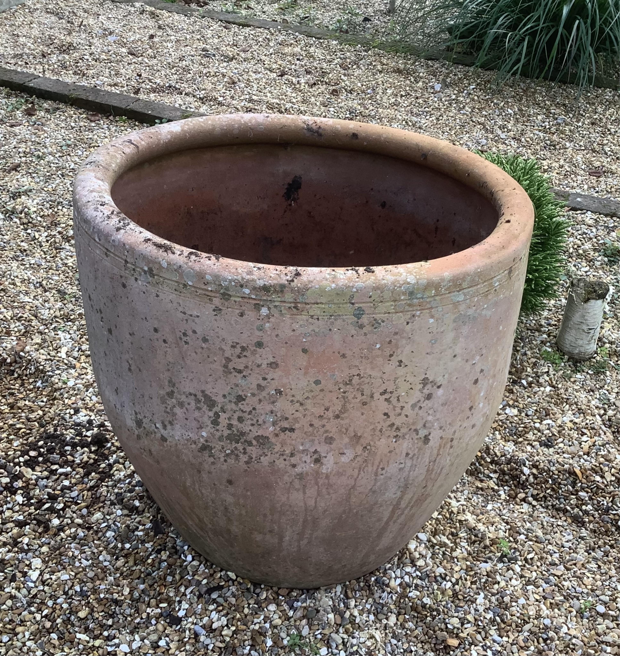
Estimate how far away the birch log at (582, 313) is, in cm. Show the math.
Opposite edges: (590, 280), (572, 358)
Physical size ≈ 33.5 cm
Apparent size = √((590 - 572)² + (358 - 280)²) = 80 px
Focal length ≈ 660 px
Distance from the camera = focal length × physical size / apparent size = 660 × 33.5 / 80 = 276.4 cm
